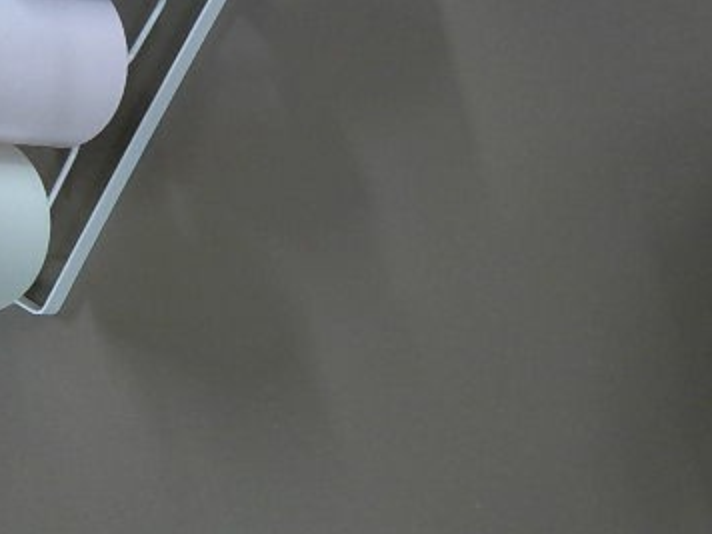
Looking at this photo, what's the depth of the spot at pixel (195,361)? 45.4 cm
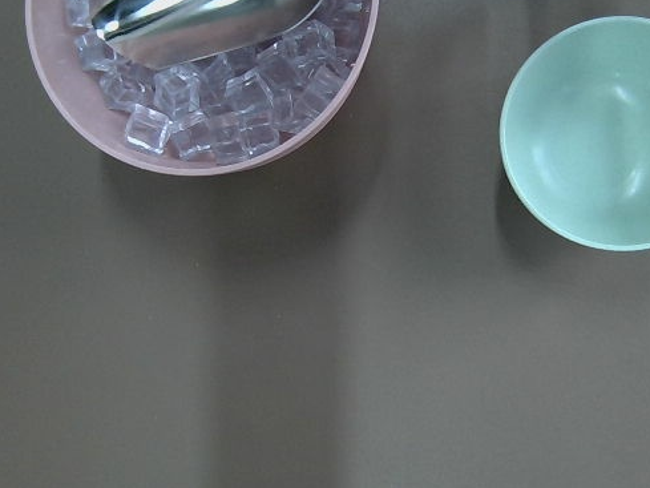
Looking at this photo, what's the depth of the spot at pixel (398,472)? 40.9 cm
